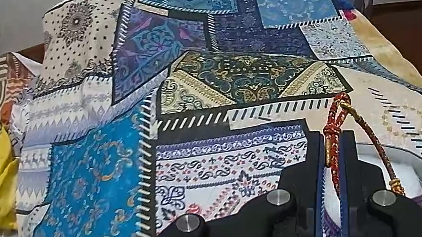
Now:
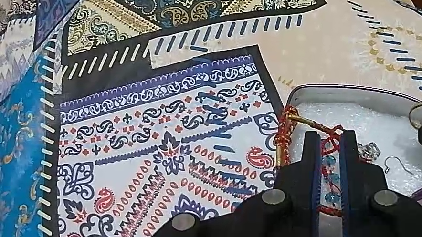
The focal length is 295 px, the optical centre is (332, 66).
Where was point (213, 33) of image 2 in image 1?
[274, 109]
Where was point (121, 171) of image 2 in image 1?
[207, 193]
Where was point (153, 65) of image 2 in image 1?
[231, 127]
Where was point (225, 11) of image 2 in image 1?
[281, 94]
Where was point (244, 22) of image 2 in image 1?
[295, 102]
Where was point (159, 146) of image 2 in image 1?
[237, 179]
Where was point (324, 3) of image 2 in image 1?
[351, 89]
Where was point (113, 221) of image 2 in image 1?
hidden
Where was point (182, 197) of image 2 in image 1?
hidden
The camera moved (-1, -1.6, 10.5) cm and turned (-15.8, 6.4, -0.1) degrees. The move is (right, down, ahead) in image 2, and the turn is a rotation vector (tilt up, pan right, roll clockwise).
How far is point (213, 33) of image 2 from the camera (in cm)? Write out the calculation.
In image 1: (274, 109)
Lens distortion: too large to triangulate
Estimated depth ≈ 21.6 cm
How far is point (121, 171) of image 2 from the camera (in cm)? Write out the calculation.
In image 1: (207, 193)
Lens distortion: too large to triangulate
Estimated depth ≈ 14.1 cm
